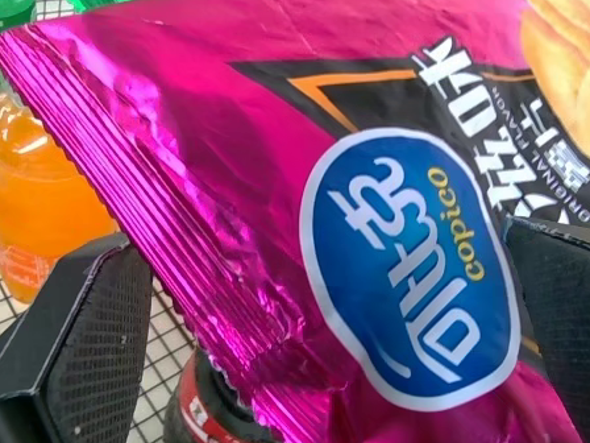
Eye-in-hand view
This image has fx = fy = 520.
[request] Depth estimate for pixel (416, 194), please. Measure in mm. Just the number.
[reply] 106
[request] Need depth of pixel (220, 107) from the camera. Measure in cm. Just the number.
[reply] 9.7
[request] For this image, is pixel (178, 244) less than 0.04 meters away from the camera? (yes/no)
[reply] No
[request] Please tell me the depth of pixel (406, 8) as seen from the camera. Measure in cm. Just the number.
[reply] 13.7
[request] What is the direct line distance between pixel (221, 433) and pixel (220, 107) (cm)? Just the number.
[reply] 13.9
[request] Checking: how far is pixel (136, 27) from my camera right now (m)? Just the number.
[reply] 0.100
